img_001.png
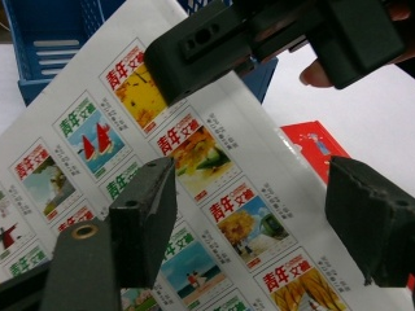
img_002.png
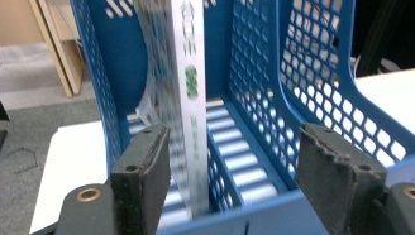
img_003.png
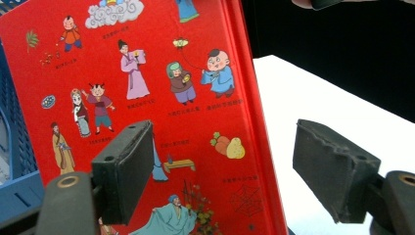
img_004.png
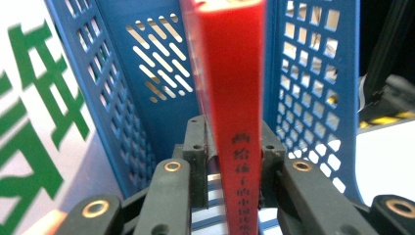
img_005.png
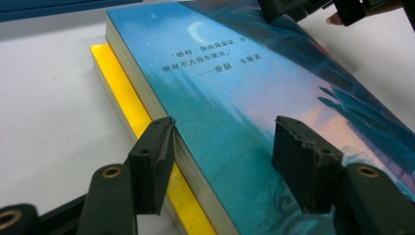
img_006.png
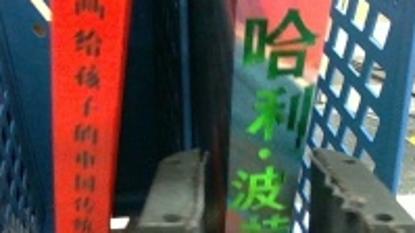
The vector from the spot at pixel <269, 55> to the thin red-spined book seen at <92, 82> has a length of 27 millimetres.
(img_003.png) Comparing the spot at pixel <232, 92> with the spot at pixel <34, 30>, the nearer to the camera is the spot at pixel <232, 92>.
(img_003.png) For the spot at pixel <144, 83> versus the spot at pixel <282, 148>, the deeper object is the spot at pixel <282, 148>.
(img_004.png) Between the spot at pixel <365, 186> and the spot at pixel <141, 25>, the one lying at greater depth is the spot at pixel <365, 186>.
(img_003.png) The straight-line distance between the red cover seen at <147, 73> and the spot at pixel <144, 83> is 6 millimetres.
